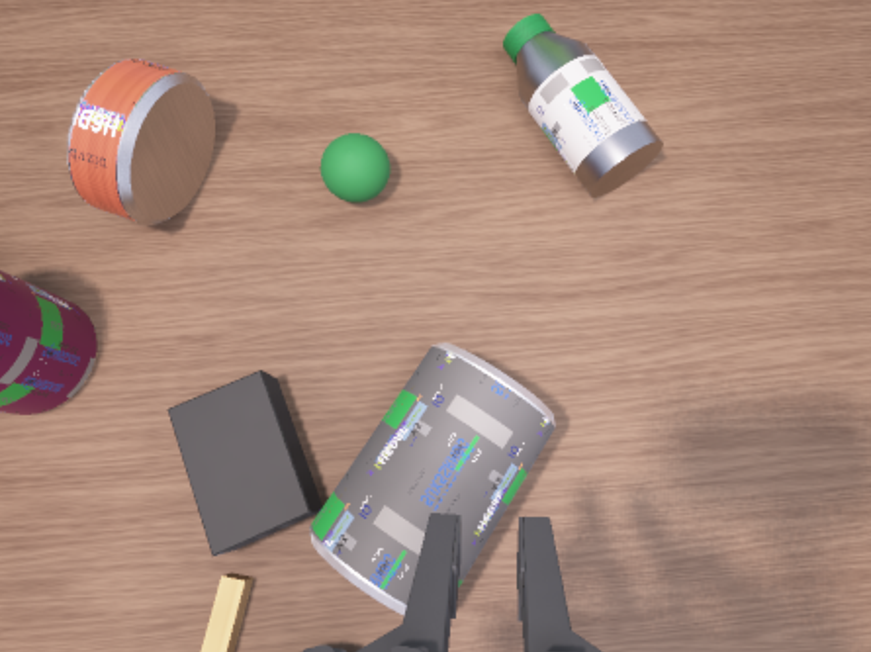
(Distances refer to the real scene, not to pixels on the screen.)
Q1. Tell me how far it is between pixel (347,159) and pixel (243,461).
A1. ~0.17m.

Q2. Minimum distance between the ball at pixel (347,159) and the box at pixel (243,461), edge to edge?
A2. ~0.11m.

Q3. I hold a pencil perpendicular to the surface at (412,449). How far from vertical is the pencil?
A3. ~22 deg.

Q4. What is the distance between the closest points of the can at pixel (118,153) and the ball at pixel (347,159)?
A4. ~0.07m.

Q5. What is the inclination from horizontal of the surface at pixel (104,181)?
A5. ~53 deg.

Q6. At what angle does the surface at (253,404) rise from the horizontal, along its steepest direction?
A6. ~0 deg.

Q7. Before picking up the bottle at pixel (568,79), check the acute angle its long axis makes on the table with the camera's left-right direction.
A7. ~59 deg.

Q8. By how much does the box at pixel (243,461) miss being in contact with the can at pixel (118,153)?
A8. ~0.10m.

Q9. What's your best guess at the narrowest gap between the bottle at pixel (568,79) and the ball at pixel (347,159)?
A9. ~0.09m.

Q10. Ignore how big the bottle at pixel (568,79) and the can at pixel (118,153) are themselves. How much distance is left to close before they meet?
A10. ~0.17m.

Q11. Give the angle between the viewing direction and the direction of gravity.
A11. ~13 deg.

